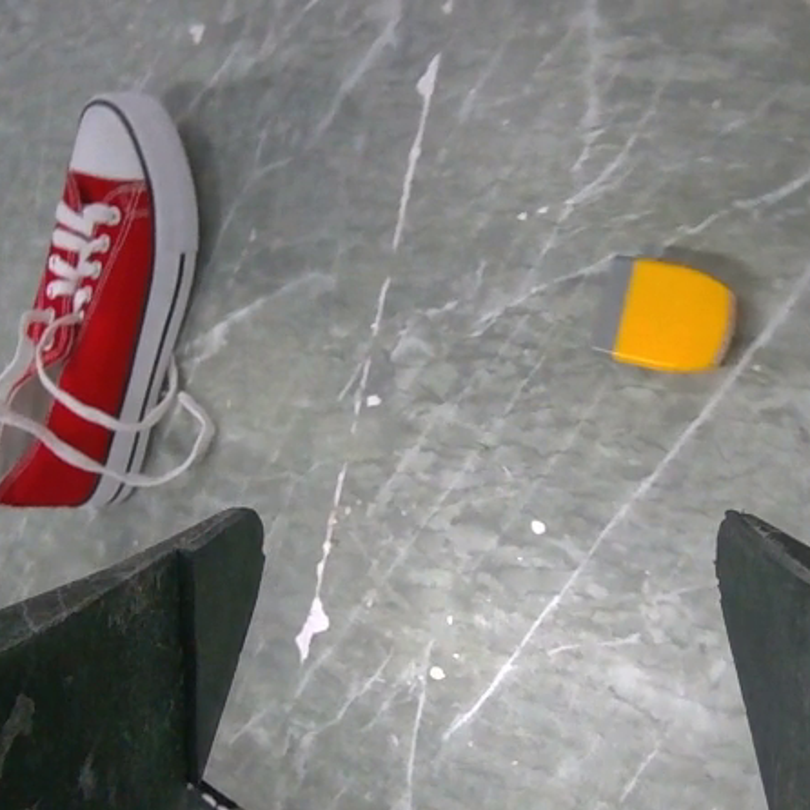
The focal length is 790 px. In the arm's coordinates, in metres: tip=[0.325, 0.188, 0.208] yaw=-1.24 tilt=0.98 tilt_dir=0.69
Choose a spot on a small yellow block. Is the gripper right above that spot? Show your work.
Small yellow block: at (665, 307)
Spot straight below the gripper: (729, 488)
Gap right in the picture ~ -0.020 m
Gap up in the picture ~ 0.074 m
Picture right, in the arm's axes = (cos(yaw), sin(yaw)) = (cos(-1.24), sin(-1.24)) = (0.325, -0.946)
Picture up, in the arm's axes = (-sin(yaw), cos(yaw)) = (0.946, 0.325)
Move = gap right * picture right + gap up * picture up = -0.020 * (0.325, -0.946) + 0.074 * (0.946, 0.325) = (0.064, 0.043) m
New position = tip + move = (0.325, 0.188) + (0.064, 0.043) = (0.389, 0.231) m
Distance to move = sqrt(0.064**2 + 0.043**2) = 0.077 m
Lined up (within 0.02 m)? 0.077 >= 0.02, so no
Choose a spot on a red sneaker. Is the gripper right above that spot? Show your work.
Red sneaker: at (82, 391)
Spot straight below the gripper: (729, 488)
Gap right in the picture ~ -0.352 m
Gap up in the picture ~ 0.050 m
Picture right, in the arm's axes = (cos(yaw), sin(yaw)) = (cos(-1.24), sin(-1.24)) = (0.325, -0.946)
Picture up, in the arm's axes = (-sin(yaw), cos(yaw)) = (0.946, 0.325)
Move = gap right * picture right + gap up * picture up = -0.352 * (0.325, -0.946) + 0.050 * (0.946, 0.325) = (-0.067, 0.349) m
New position = tip + move = (0.325, 0.188) + (-0.067, 0.349) = (0.258, 0.537) m
Distance to move = sqrt((-0.067)**2 + 0.349**2) = 0.355 m
Lined up (within 0.02 m)? 0.355 >= 0.02, so no
